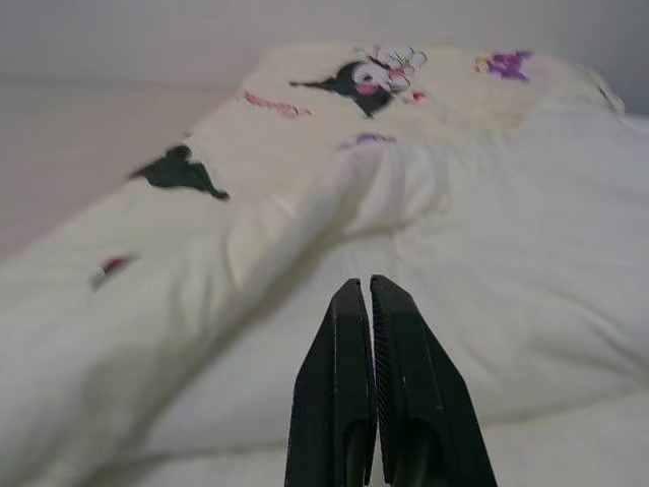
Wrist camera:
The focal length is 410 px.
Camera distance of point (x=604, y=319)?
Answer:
226 mm.
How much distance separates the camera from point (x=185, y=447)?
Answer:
207 mm.
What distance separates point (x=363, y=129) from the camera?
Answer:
582 mm.
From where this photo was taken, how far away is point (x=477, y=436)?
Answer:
65 mm.
